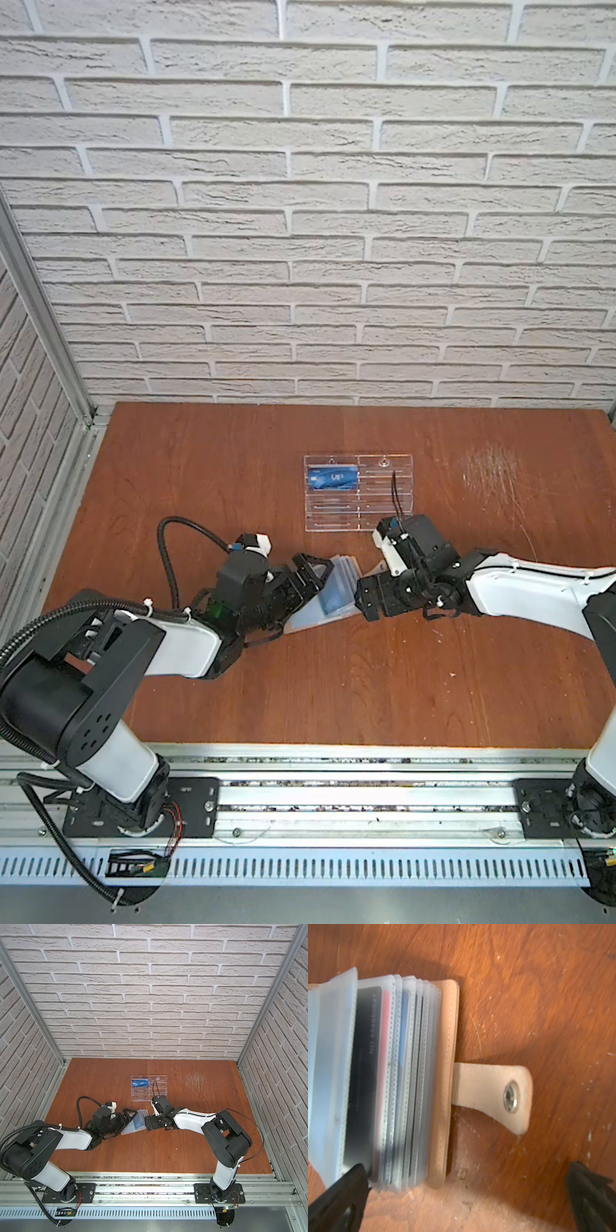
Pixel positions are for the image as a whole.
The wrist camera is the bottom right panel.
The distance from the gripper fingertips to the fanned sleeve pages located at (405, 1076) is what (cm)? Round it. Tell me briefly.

It measures 5 centimetres.

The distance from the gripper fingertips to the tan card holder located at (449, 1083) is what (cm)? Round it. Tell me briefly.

It measures 4 centimetres.

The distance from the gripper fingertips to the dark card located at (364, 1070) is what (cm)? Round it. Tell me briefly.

It measures 7 centimetres.

